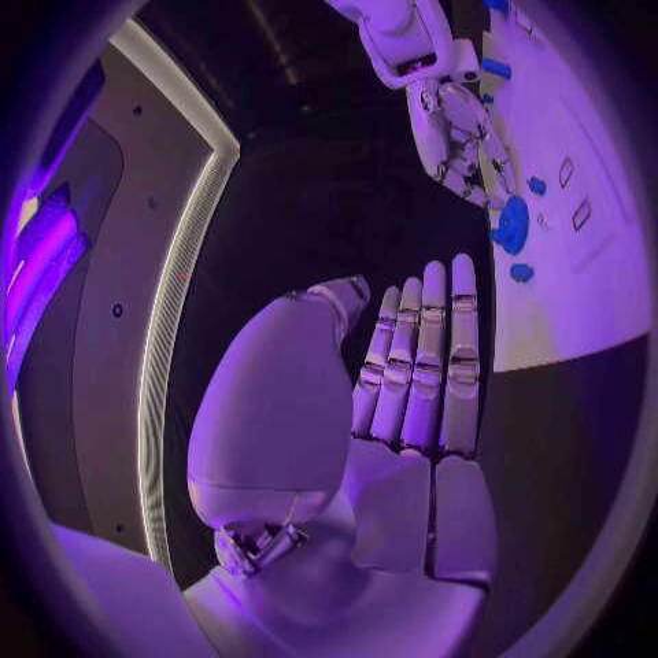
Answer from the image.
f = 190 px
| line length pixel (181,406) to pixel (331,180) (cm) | 131.9 |
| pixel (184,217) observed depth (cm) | 103.5 |
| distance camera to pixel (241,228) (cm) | 96.5 |
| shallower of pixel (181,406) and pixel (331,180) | pixel (331,180) |
